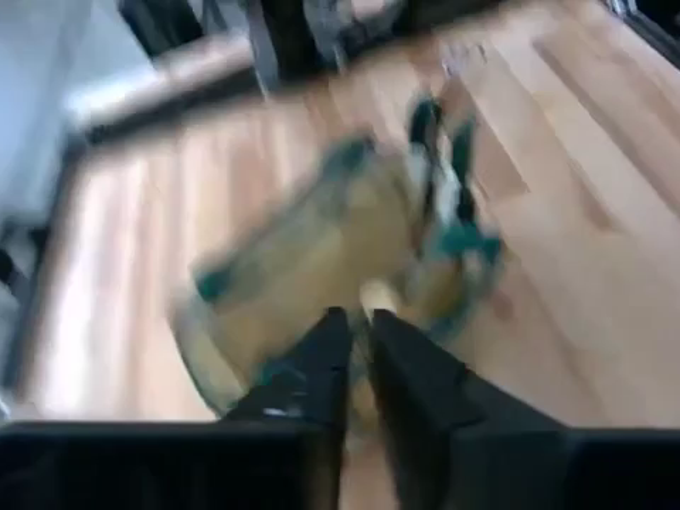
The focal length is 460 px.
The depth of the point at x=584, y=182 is 44.1 cm.
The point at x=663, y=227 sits 39.4 cm from the camera.
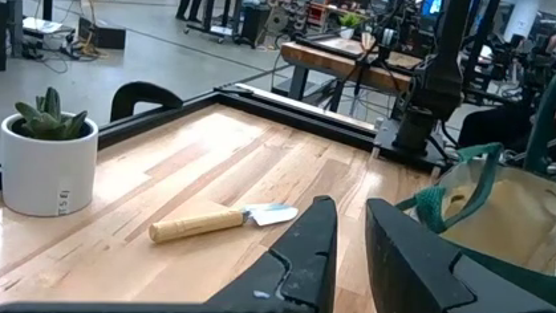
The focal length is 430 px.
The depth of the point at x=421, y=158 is 75.9 cm.
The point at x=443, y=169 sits 75.1 cm from the camera.
